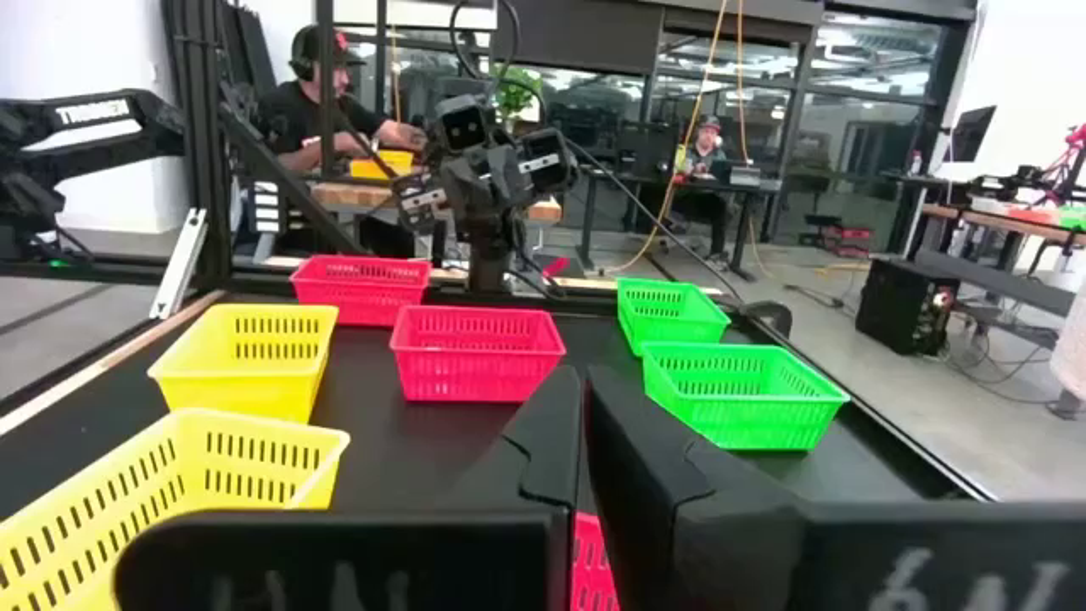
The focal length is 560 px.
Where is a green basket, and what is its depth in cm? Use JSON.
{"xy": [759, 401], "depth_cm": 43.6}
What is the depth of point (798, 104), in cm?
441.1
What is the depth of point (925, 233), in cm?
364.9
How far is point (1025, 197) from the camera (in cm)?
330.6
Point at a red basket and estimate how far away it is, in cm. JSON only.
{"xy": [477, 353], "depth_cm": 46.5}
